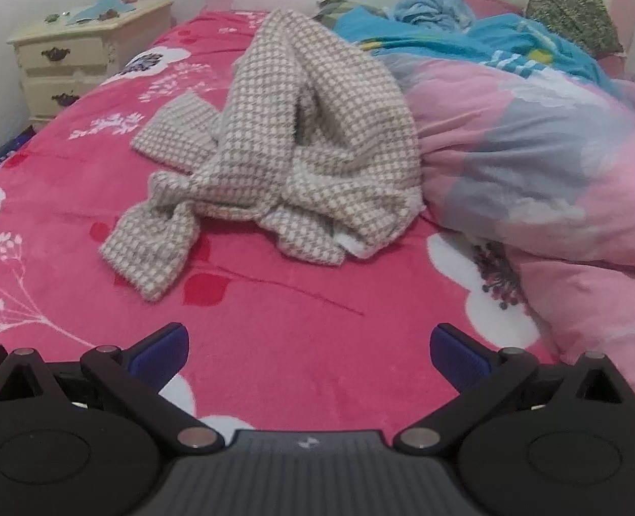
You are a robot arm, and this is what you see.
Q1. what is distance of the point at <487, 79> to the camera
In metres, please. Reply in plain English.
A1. In camera coordinates, the point at <487, 79> has a depth of 0.399 m.

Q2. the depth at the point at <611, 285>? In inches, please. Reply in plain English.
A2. The point at <611, 285> is at a depth of 11.5 in.

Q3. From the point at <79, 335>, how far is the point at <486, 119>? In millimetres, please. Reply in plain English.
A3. From the point at <79, 335> to the point at <486, 119> it is 496 mm.

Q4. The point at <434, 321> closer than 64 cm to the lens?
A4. yes

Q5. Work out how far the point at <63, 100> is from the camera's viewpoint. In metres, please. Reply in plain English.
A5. The camera sees the point at <63, 100> at a depth of 1.015 m.

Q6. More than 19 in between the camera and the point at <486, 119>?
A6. no

